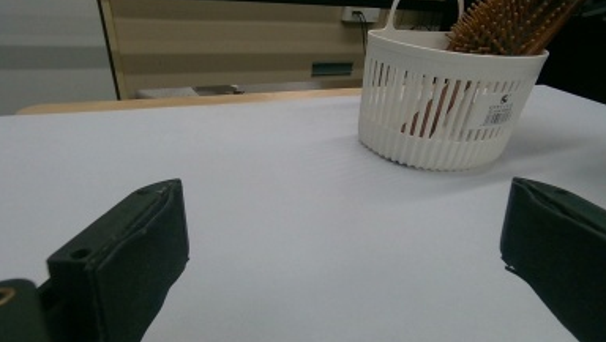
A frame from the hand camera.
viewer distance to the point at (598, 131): 41.9 cm
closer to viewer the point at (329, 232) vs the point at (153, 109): the point at (329, 232)
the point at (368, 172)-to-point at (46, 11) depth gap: 78.2 cm
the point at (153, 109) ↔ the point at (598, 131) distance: 53.4 cm
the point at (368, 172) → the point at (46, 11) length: 126.2 cm
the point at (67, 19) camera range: 110.1 cm
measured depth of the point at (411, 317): 16.7 cm
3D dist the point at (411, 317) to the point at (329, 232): 7.1 cm
